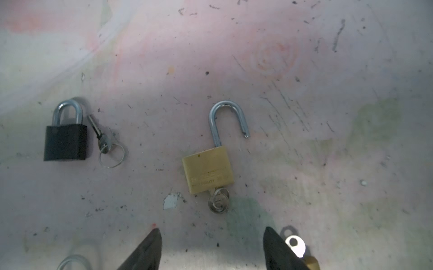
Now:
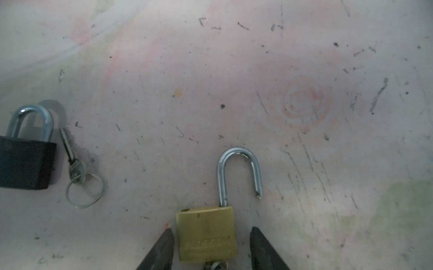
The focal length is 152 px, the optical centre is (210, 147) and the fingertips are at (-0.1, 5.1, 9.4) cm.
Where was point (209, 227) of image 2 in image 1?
[208, 163]
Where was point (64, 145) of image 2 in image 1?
[92, 126]
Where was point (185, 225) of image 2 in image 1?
[189, 164]
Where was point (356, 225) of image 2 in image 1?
[334, 145]
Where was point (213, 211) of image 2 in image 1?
[209, 150]
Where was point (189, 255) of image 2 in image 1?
[196, 187]
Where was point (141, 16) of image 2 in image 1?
[135, 19]
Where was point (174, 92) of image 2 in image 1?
[168, 70]
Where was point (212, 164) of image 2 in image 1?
[205, 119]
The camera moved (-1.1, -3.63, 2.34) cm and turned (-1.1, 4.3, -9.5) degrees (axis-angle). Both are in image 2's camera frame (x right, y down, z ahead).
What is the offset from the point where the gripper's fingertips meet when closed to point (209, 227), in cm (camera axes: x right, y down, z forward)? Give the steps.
In image 1: (208, 163)
Lens distortion: small
Without the rotation = (208, 163) rotated by (1.1, -4.3, 9.5) degrees = (194, 159)
Parallax in y = 159 - 227 = -68 px
Pixels from centre = 159 - 147 = 12 px
Depth = (focal length * move down - pixels from centre * move ahead) / parallax = (152 * (-3.63) - 12 * 2.34) / (-68) = (-551.76 - 28.08) / (-68) = -579.84 / (-68) = 8.5 cm
Right of the camera ~ -0.1 cm
Down from the camera ~ 4.2 cm
Offset = (right, down, depth) - fingertips = (-0.1, 4.2, 8.5) - (-0.1, 5.1, 9.4) = (0.0, -0.9, -0.9) cm
Between the fingers? maybe
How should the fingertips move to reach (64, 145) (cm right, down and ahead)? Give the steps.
In image 1: (92, 126)
Lens distortion: small
Without the rotation = (92, 126) rotated by (1.1, -4.3, 9.5) degrees = (78, 100)
Parallax in y = 100 - 145 = -45 px
Pixels from centre = 100 - 147 = -47 px
Depth = (focal length * move down - pixels from centre * move ahead) / parallax = (152 * (-3.63) - (-47) * 2.34) / (-45) = (-551.76 - (-109.98)) / (-45) = -441.78 / (-45) = 9.8 cm
Right of the camera = (x - centre x) * depth / focal length = (64 - 210) * 9.8 / 152 = -9.4 cm
Down from the camera = (y - centre y) * depth / focal length = (145 - 147) * 9.8 / 152 = -0.1 cm
Offset = (right, down, depth) - fingertips = (-9.4, -0.1, 9.8) - (-0.1, 5.1, 9.4) = (-9.3, -5.2, 0.4) cm
Between the fingers? no
